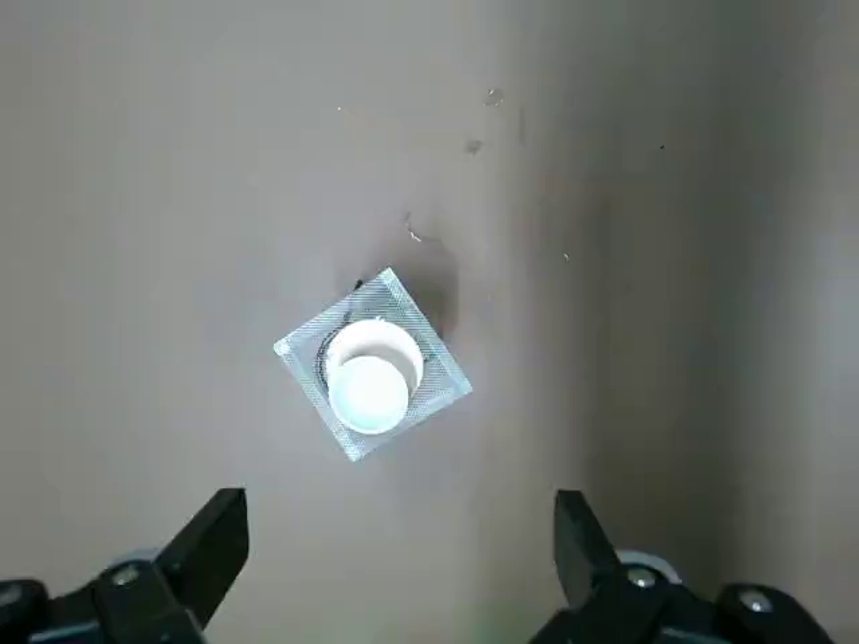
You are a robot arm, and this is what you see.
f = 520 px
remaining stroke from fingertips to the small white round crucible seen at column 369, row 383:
27.0 centimetres
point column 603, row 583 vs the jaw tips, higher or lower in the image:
lower
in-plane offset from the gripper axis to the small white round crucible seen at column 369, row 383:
4.7 centimetres to the left, 2.8 centimetres down
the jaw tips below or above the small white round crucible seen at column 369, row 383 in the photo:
below
